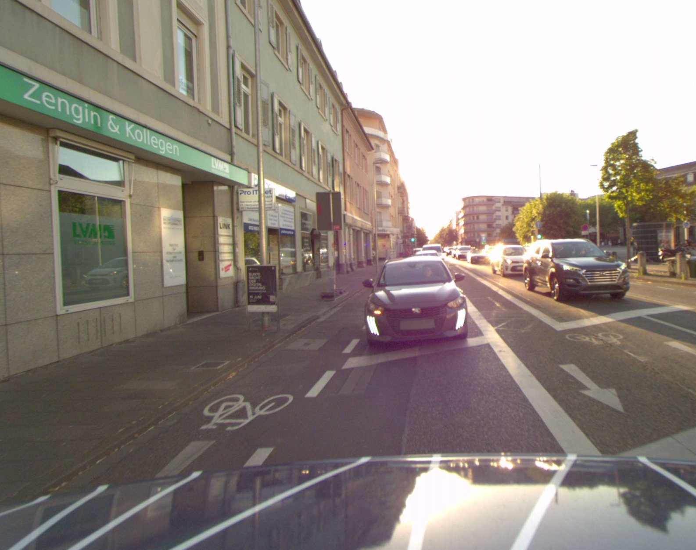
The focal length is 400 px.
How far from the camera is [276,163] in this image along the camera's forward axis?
48.5 ft

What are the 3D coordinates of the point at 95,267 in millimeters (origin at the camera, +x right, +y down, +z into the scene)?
(-3895, -145, 7547)

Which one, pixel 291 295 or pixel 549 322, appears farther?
pixel 291 295

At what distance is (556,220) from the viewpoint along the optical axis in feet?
128

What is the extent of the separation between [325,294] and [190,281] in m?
5.59

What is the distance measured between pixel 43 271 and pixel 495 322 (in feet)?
24.5

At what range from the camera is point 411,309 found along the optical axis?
610 cm

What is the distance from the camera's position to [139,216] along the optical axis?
8.30m

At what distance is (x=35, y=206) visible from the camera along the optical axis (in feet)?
21.0

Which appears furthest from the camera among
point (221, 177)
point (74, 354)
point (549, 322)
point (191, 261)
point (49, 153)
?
point (191, 261)

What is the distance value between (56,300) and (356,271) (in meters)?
22.4

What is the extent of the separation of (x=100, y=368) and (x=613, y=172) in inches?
846

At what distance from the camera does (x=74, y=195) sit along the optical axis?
22.9 ft

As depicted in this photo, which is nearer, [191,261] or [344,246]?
[191,261]

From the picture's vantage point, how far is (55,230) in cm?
679

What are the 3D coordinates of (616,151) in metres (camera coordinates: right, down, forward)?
(13.67, -6.28, 17.61)

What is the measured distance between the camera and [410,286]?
7.37 metres

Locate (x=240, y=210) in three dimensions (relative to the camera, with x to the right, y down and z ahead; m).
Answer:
(-2.75, -1.81, 11.88)

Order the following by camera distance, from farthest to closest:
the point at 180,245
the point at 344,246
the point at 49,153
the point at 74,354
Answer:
the point at 344,246
the point at 180,245
the point at 74,354
the point at 49,153

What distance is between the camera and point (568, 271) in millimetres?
9378

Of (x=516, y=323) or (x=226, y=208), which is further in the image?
(x=226, y=208)

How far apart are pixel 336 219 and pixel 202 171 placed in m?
4.75

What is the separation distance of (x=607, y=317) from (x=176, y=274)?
9.13 metres
